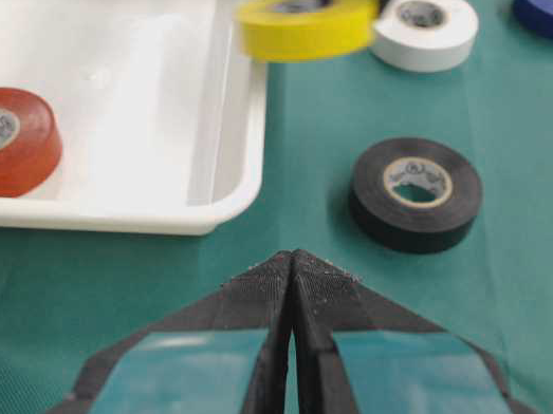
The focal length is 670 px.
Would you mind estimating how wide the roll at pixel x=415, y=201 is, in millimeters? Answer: About 60 mm
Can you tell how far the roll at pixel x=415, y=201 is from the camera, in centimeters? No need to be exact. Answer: About 33 cm
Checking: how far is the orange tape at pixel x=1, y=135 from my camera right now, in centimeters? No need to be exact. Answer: About 32 cm
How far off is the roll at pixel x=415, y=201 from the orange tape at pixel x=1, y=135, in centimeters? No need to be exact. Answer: About 20 cm
